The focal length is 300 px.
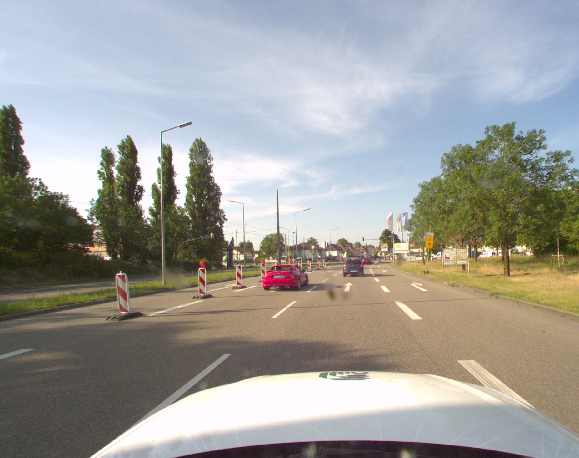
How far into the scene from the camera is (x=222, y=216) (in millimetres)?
78857

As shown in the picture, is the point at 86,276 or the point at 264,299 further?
the point at 86,276

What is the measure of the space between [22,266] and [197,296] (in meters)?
28.0

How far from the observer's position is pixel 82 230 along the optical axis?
126 feet

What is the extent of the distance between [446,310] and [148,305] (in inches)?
379

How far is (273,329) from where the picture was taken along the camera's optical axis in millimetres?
6573

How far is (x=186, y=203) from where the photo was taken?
249ft

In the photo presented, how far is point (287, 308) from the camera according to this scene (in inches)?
364

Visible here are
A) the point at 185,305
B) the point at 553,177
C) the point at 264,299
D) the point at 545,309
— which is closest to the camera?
the point at 545,309

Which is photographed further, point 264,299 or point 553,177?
point 553,177

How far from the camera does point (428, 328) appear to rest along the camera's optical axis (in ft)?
19.1

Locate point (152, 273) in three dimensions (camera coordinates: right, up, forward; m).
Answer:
(-17.76, -6.16, 44.05)

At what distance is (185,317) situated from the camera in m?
8.49

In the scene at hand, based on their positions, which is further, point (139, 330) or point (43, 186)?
point (43, 186)

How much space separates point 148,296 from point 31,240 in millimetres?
30815

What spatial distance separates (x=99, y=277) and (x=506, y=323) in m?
38.6

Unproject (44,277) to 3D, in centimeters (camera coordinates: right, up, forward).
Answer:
(-2247, -473, 3247)

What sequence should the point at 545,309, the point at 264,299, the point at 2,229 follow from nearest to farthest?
the point at 545,309 < the point at 264,299 < the point at 2,229

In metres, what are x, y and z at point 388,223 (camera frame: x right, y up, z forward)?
(21.23, 1.18, 62.07)

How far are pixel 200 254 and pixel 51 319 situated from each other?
2639 inches

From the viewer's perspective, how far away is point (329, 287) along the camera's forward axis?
15.4 m

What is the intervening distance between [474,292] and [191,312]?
10.8m

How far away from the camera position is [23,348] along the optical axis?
242 inches
